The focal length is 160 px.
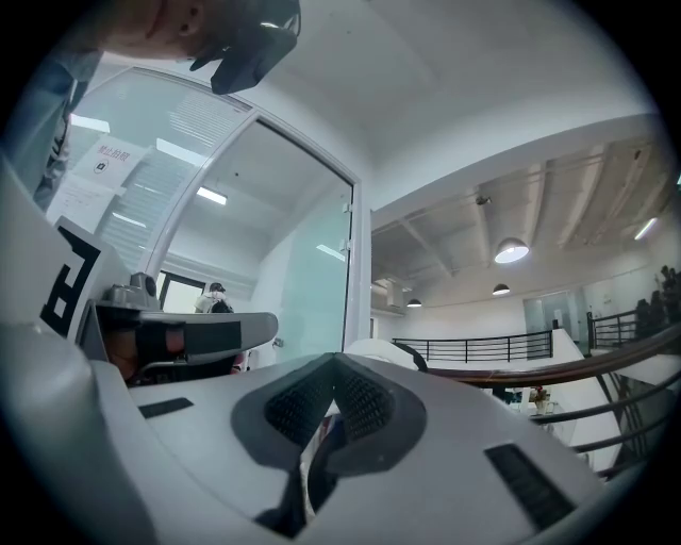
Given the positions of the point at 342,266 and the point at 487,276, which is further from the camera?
the point at 487,276

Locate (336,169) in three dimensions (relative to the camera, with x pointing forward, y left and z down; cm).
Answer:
(109.5, 1.9, -78.9)

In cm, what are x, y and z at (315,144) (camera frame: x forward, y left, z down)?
(94.4, 16.8, -91.1)

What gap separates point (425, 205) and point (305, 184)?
204.7cm

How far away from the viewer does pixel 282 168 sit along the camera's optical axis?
218.5 cm

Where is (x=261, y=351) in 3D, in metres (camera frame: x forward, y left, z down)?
(1.945, 1.068, 1.072)

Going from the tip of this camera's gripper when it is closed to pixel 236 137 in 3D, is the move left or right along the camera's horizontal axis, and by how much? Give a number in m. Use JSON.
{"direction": "left", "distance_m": 0.503}

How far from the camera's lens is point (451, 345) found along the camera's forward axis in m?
4.33

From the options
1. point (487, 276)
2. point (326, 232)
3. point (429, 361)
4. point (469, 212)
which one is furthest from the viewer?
point (429, 361)

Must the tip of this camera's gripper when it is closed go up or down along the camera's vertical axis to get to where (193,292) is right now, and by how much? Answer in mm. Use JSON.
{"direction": "down", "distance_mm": 325}

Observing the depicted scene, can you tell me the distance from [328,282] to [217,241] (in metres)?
2.98

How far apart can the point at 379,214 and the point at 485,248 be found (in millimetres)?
4152

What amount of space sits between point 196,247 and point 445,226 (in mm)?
5066

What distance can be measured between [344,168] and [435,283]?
545.3 centimetres

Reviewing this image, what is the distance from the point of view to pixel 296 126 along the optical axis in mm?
856

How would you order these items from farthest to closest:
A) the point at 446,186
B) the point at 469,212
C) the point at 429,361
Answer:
the point at 429,361 → the point at 469,212 → the point at 446,186

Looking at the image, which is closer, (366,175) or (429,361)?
(366,175)

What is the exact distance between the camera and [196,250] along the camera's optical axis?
7.977ft

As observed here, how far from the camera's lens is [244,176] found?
7.287 feet

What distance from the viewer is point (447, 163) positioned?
0.84 meters

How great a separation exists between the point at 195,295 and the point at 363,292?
3.50 m

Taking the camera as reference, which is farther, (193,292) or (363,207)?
(193,292)

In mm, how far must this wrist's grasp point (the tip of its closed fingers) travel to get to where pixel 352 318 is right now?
779

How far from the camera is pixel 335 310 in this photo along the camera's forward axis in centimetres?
94.7

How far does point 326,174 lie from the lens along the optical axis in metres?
2.19

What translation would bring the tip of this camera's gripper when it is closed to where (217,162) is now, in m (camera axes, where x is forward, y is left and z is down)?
(0.412, 0.527, -0.542)

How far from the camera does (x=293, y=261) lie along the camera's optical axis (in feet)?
5.31
